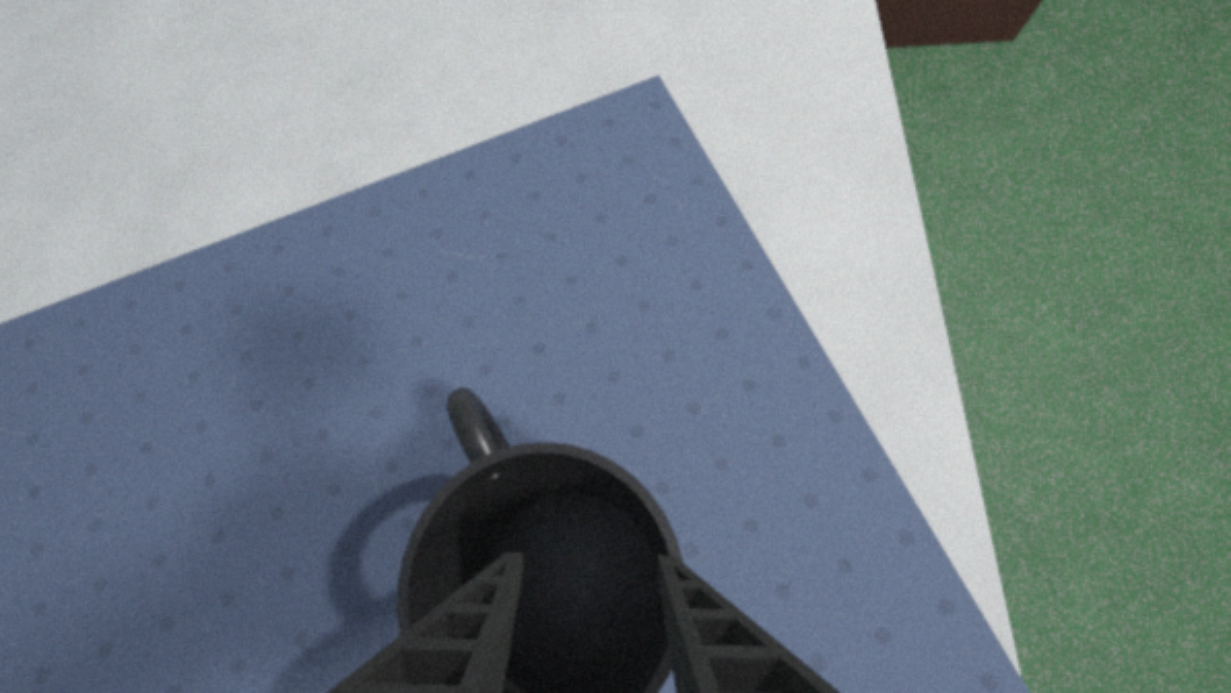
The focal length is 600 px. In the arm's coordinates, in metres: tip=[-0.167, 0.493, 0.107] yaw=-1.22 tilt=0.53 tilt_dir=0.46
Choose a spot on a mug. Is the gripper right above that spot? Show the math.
Mug: pixel (566, 574)
Spot straight below the gripper: (605, 568)
Error right in the image ≈ -0.016 m
Error up in the image ≈ -0.003 m
Image right, in the arm's axes = (cos(yaw), sin(yaw)) = (cos(-1.22), sin(-1.22)) = (0.344, -0.939)
Image up, in the arm's axes = (-sin(yaw), cos(yaw)) = (0.939, 0.344)
Move = error right × image right + error up × image up = -0.016 × (0.344, -0.939) + (-0.003) × (0.939, 0.344) = (-0.008, 0.014) m
Goal = tip + move = (-0.167, 0.493) + (-0.008, 0.014) = (-0.175, 0.507) m
Distance to move = √((-0.008)² + 0.014²) = 0.016 m
Lined up (within 0.02 m)? 0.016 < 0.02, so yes
